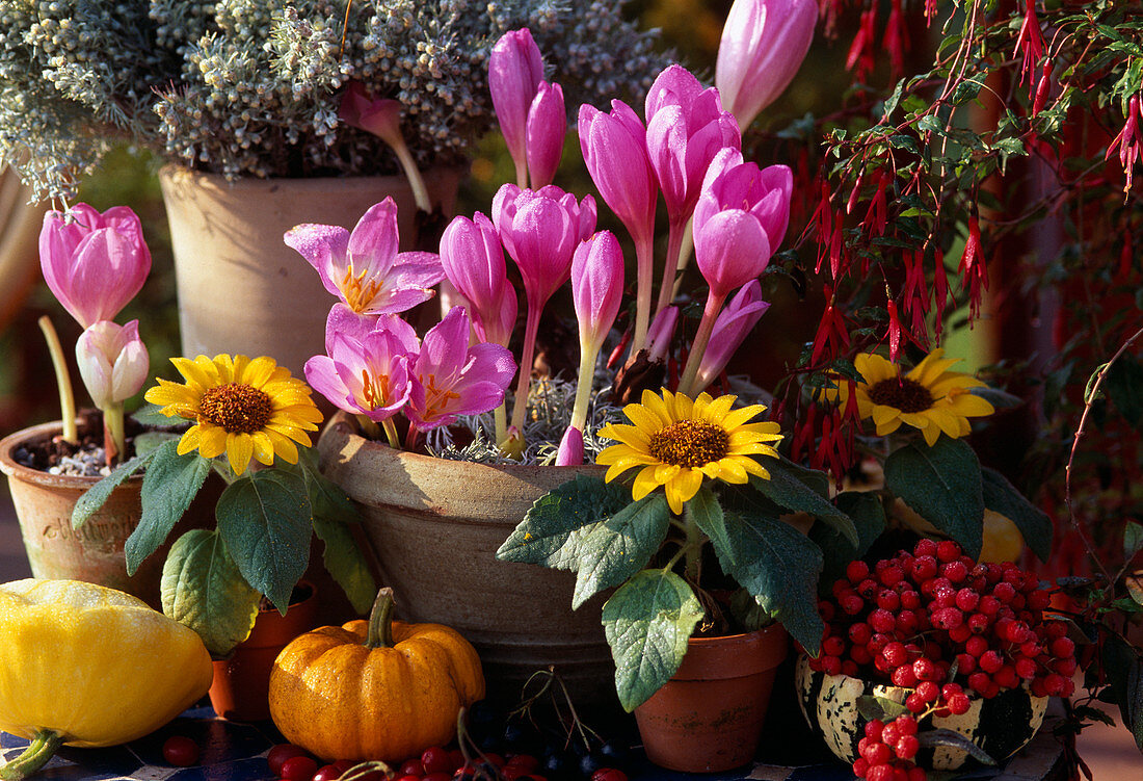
**Could you estimate how far the red berry cluster @ (946, 629) is from the camera?
A) 31.9cm
B) 80.2cm
C) 50.6cm**
B

**How far back from the lens is the orange pumpkin?
A) 41.6cm
B) 20.9cm
C) 83.0cm
D) 10.5cm**
C

**which one closer to camera, the small terracotta pot @ (713, 702) or the tall ceramic pot @ (258, 257)?
A) the tall ceramic pot
B) the small terracotta pot**
B

**How far from the tall ceramic pot @ (258, 257) is the sunflower center disc @ (689, 444)?
A) 33.9cm
B) 70.7cm**
A

**Please determine how far apart the red berry cluster @ (946, 629) and the small terracotta pot @ (713, 702) are.
A) 45.4cm
B) 89.2cm
C) 23.1cm
D) 11.7cm**
D

**What's the straight distance from the orange pumpkin @ (373, 686) over to the point at (942, 442)?
A) 32.9cm
B) 56.2cm**
A

**I'm checking: the sunflower center disc @ (689, 444) further than 35cm from the camera?
A) Yes
B) No**
A

